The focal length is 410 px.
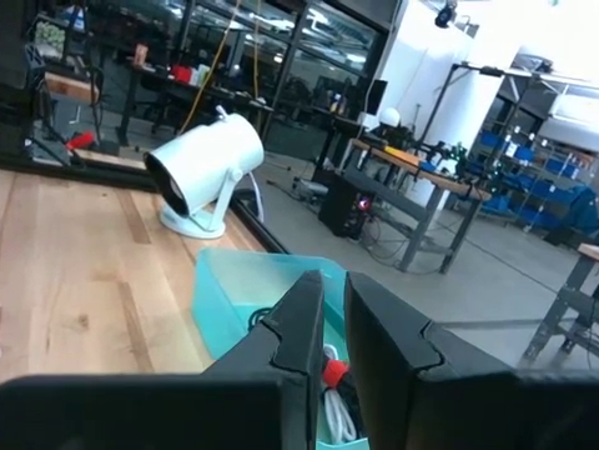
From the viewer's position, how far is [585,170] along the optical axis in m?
5.11

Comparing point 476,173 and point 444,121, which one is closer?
point 476,173

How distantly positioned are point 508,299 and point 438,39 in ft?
9.50

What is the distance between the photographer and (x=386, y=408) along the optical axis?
0.07m

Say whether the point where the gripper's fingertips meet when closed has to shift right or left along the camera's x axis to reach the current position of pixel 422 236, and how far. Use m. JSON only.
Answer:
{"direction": "right", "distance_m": 1.015}

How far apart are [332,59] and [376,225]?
2.00 meters

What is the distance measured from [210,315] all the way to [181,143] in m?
0.29

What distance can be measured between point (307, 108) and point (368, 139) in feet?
3.60

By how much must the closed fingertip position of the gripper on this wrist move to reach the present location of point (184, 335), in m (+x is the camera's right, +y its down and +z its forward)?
(-0.123, 0.089, 0.285)

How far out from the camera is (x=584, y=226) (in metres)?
5.13

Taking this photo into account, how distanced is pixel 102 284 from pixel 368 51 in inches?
189.99

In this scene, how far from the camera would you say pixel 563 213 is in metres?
5.22

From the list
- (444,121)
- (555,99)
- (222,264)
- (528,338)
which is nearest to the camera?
(222,264)

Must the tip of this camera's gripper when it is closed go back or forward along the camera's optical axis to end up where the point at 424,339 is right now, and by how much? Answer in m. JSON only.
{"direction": "back", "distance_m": 0.040}

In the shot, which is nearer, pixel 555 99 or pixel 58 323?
pixel 58 323

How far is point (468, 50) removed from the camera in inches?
179.43

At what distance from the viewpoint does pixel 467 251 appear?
4.75m

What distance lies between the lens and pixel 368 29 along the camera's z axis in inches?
181.67

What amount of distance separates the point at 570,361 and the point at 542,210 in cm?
299.8

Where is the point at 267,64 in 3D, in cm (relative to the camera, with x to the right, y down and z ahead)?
(-33.5, -168.9, 426.3)

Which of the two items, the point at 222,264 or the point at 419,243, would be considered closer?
the point at 222,264

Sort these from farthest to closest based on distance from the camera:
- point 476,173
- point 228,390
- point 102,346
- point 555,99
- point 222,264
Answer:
point 555,99 → point 476,173 → point 222,264 → point 102,346 → point 228,390

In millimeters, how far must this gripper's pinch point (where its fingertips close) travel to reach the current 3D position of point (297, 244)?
3099

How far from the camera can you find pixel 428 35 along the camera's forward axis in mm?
4493

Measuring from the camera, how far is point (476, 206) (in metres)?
3.53

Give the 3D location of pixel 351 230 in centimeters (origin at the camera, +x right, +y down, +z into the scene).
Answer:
(46.9, 5.0, 368.3)

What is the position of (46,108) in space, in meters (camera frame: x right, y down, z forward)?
(-0.380, -0.176, 0.607)
